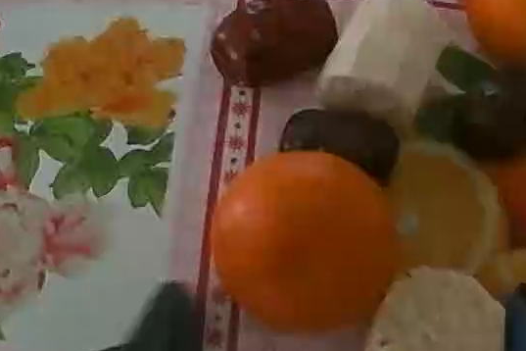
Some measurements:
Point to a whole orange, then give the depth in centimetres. (304, 242), 10.3 centimetres
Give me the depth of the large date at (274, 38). Roughly 13.7 centimetres from the viewpoint.
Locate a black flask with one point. This photo doesn't show any black flask.
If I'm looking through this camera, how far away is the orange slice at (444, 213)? Roughly 14.0 centimetres.
